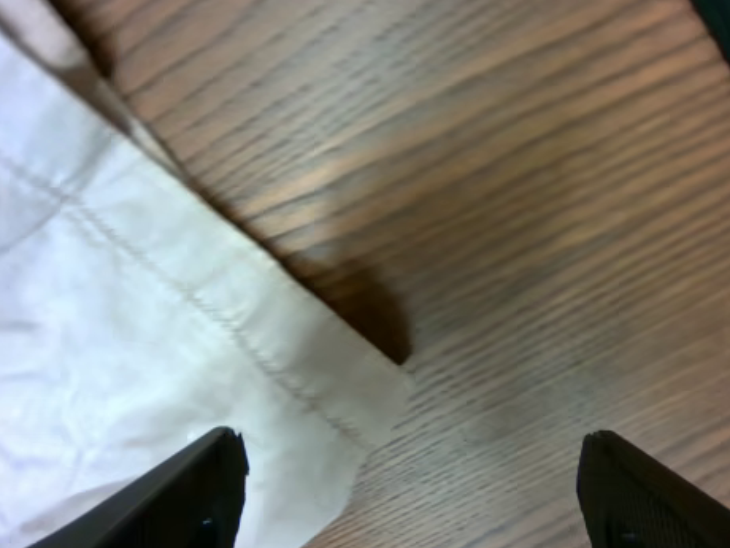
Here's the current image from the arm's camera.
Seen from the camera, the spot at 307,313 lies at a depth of 19.1 centimetres.
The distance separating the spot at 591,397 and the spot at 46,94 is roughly 22.0 centimetres.
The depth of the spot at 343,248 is 18.4 centimetres.
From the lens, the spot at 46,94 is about 17.8 centimetres away.
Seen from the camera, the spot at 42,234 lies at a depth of 19.2 centimetres.
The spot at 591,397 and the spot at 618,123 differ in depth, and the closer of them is the spot at 618,123.
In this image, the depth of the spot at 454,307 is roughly 18.6 centimetres.
